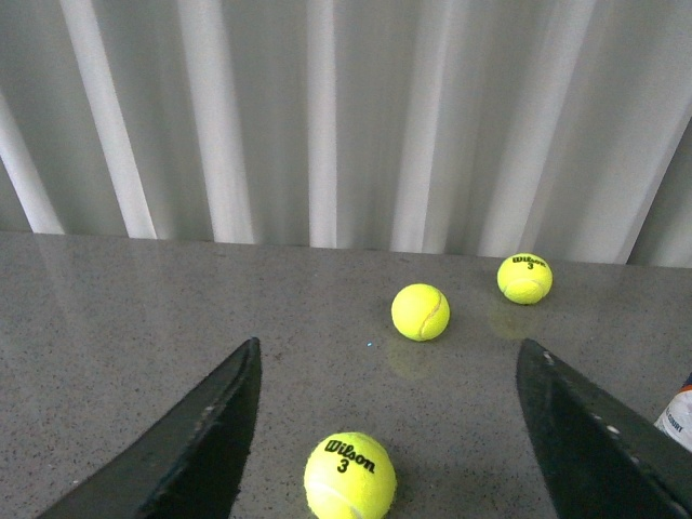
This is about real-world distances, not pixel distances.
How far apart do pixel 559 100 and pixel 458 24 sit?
0.541ft

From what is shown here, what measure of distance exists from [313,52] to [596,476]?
57.5 centimetres

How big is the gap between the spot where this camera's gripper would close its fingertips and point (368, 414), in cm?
34.4

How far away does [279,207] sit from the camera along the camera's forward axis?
697 mm

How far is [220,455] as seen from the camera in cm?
7.5

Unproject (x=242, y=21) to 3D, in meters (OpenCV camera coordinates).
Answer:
(-0.130, -0.310, 0.542)

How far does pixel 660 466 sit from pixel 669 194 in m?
0.737

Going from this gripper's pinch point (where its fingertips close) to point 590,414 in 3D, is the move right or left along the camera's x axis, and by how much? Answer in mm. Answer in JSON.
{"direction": "right", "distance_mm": 34}

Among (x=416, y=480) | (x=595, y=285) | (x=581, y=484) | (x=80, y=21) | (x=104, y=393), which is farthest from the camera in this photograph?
(x=595, y=285)

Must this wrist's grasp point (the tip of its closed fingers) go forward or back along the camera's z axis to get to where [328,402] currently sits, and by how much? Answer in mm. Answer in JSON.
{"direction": "forward", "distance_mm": 332}

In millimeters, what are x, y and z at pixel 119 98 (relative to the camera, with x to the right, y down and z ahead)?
(-310, -229, 587)

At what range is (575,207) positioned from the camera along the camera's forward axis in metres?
0.661

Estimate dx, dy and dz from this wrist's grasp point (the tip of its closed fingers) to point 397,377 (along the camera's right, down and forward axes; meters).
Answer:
(0.047, 0.099, 0.364)

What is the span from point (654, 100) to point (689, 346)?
0.318 meters

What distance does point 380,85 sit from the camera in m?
0.580

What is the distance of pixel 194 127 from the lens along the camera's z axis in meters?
0.629

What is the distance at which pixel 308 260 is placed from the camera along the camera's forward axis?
26.52 inches

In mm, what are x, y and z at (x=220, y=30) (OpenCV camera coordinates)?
(-158, -296, 539)

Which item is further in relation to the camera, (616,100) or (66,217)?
(66,217)

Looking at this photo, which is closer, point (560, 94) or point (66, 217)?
point (560, 94)

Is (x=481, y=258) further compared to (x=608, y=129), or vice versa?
(x=481, y=258)

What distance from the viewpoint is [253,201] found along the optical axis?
0.676 metres

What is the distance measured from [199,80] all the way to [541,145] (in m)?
0.474

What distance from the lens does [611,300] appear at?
610 mm

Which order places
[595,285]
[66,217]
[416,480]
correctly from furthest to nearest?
[66,217], [595,285], [416,480]

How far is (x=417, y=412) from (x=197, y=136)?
1.612ft

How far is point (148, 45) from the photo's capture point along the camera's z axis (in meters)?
0.577
